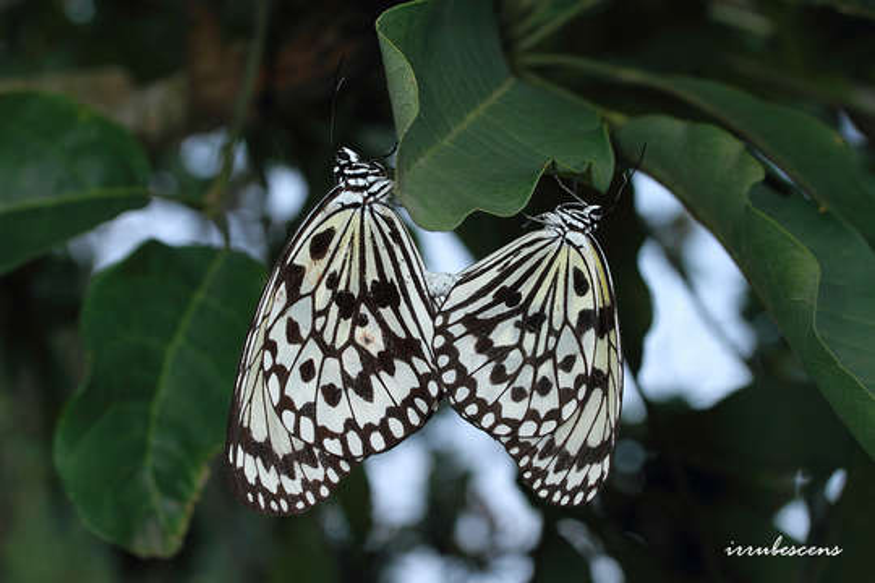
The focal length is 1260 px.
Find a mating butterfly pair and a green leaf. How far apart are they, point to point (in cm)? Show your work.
Mating butterfly pair: at (423, 350), depth: about 25.7 cm
Green leaf: at (153, 391), depth: about 29.4 cm
Offset across the image: about 6.5 cm
Depth offset = 29.4 - 25.7 = 3.7 cm
Straight-line distance = sqrt(offset across the image^2 + depth offset^2) = sqrt(6.5^2 + 3.7^2) = 7.5 cm
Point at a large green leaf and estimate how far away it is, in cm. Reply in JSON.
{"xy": [778, 256], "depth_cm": 22.1}
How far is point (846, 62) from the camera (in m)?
0.421
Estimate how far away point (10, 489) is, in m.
0.386
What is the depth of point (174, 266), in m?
0.302
